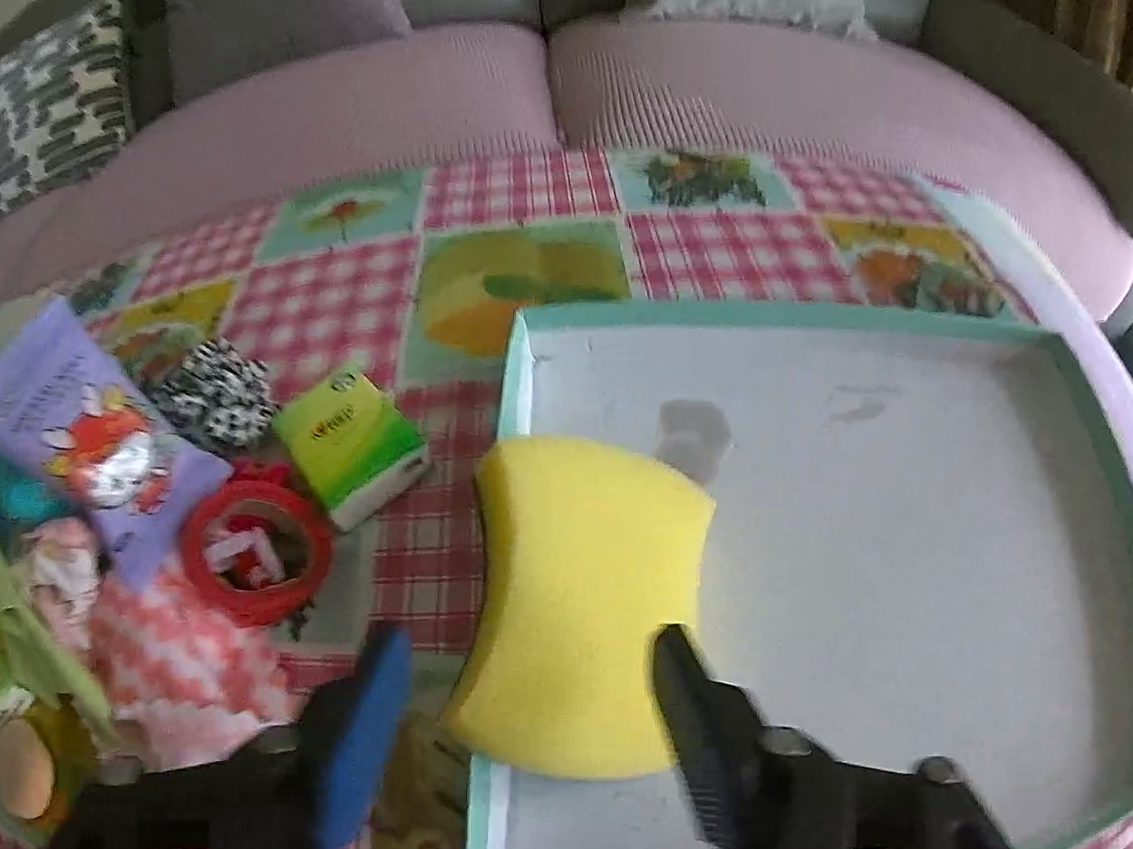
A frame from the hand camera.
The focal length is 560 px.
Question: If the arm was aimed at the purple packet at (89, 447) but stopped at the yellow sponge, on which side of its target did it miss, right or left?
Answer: Right

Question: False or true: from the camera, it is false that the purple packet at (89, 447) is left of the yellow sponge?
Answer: False

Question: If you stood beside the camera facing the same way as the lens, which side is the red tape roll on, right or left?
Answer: Left

